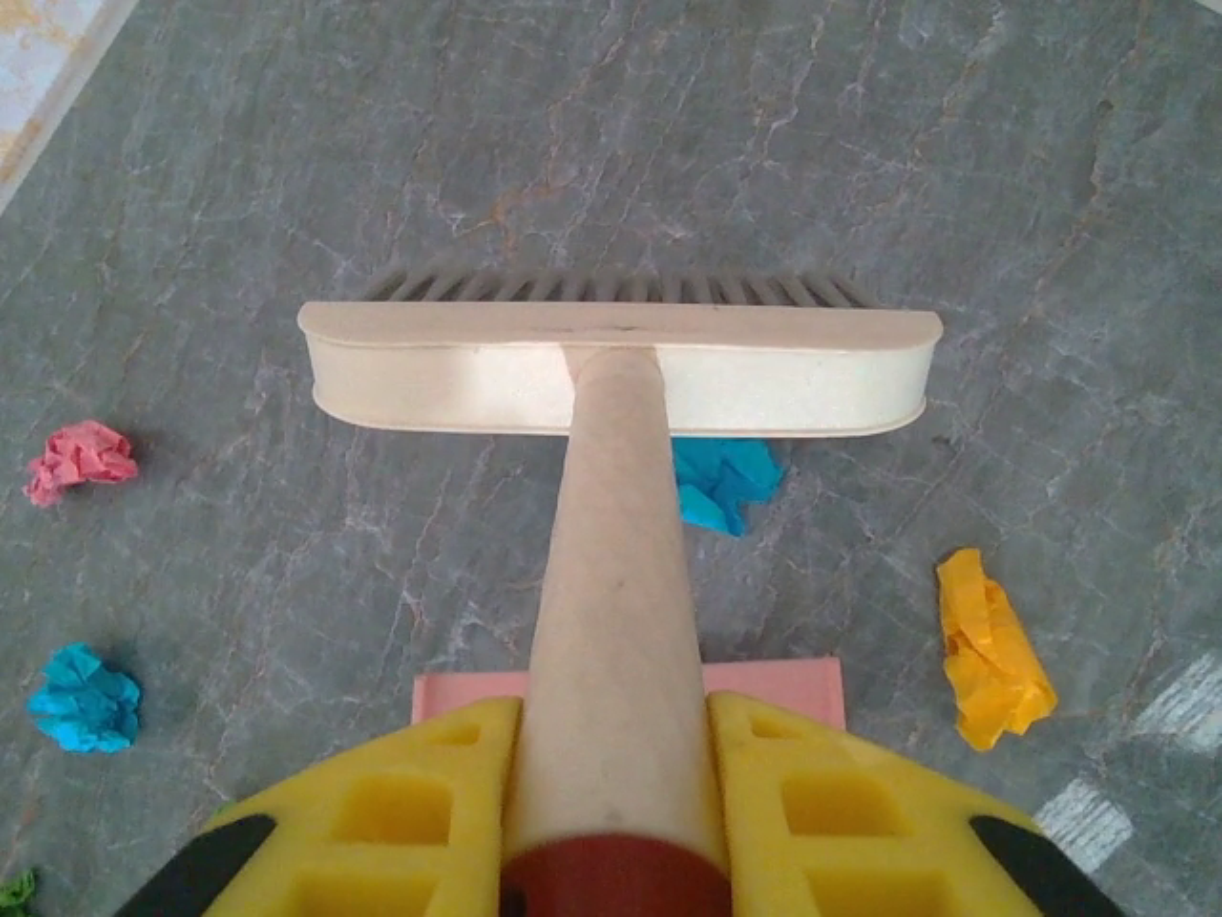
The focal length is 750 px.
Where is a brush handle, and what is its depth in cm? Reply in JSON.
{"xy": [613, 744], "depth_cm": 7.4}
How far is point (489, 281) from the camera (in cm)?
20.5
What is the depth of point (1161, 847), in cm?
24.1
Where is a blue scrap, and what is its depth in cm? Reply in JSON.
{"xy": [83, 707], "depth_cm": 35.2}
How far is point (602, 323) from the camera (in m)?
0.171
